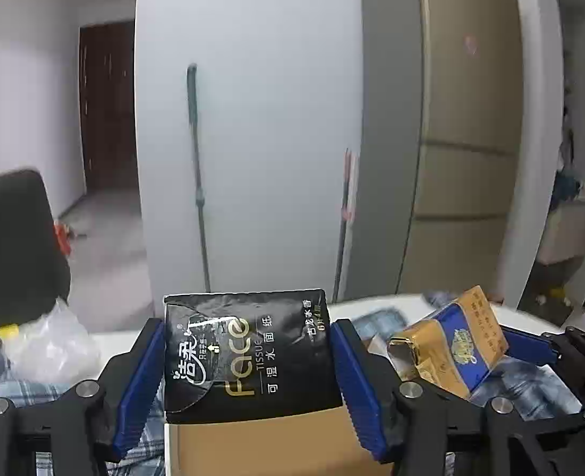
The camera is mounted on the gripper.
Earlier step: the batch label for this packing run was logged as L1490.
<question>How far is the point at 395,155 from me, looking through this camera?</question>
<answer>113.1 cm</answer>
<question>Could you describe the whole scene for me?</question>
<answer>Robot grippers with black jointed parts and blue pads reach over a table covered partly with a checked cloth, with a black tissue pack and a gold and blue packet among them. A crumpled clear plastic bag lies on the left, and a tan surface shows at the bottom. Behind the table are tall pale grey panels, a dark door in the distance and dark chair-like shapes at the sides.</answer>
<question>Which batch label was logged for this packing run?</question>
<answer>L1490</answer>
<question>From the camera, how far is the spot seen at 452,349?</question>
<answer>16.4 cm</answer>
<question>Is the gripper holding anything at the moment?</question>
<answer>A black pack with gold and white lettering appears to be held between the blue-padded fingers at the left and centre.</answer>
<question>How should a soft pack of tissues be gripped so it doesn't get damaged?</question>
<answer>Squeeze it gently by its sides with just enough force to keep it from slipping, so the tissues aren't crushed and the wrapper doesn't tear.</answer>
